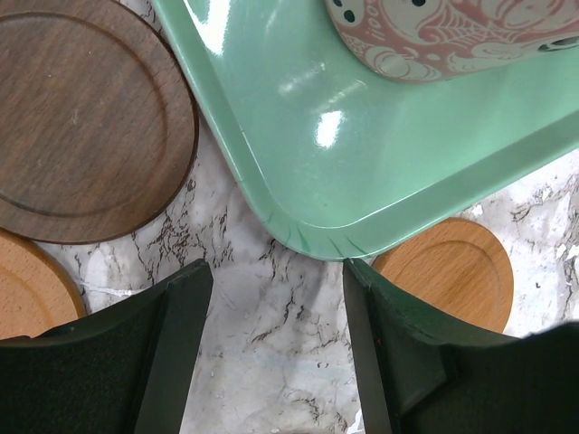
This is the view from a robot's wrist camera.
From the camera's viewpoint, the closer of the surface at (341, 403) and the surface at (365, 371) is the surface at (365, 371).
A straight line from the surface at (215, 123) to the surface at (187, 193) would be 1.2 inches long.
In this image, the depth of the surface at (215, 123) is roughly 5.3 inches.
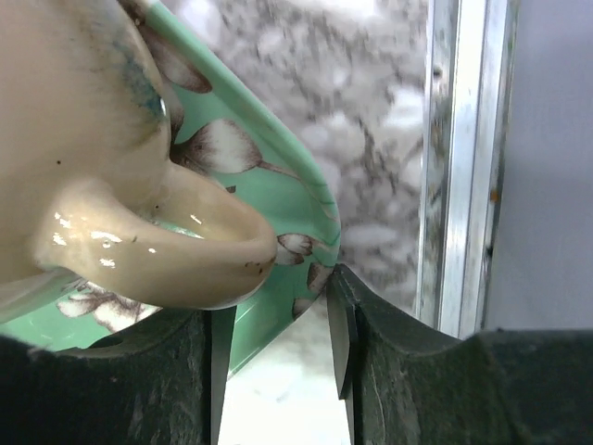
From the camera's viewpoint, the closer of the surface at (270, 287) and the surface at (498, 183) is the surface at (270, 287).
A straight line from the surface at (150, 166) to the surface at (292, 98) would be 2.3 inches long.
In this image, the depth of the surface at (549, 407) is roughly 1.2 inches.
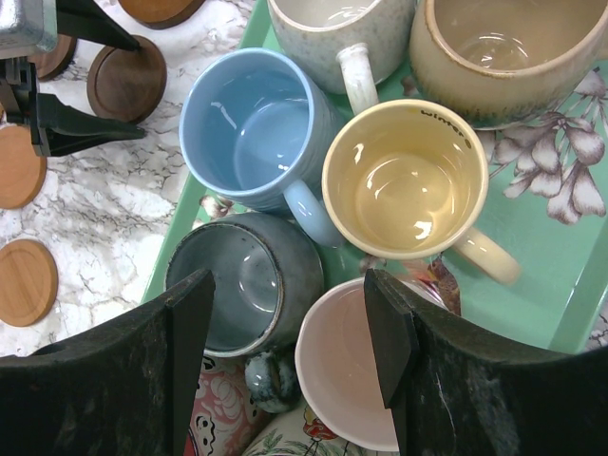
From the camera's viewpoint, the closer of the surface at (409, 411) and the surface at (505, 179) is the surface at (409, 411).
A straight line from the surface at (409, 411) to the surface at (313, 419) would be 5.5 inches long.
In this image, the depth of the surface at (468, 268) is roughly 10.4 inches.
